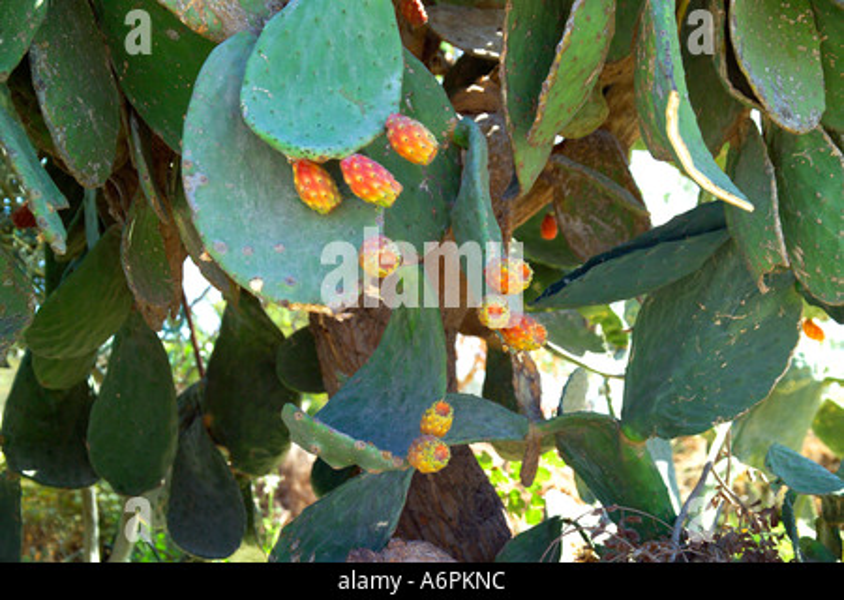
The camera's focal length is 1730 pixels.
Measured along its longest side, the red prickly pear fruit located at (370, 180) is about 7 centimetres.
The red prickly pear fruit located at (370, 180) lies at roughly 177 centimetres from the camera.
In reality, the red prickly pear fruit located at (370, 180) is 4 centimetres wide.
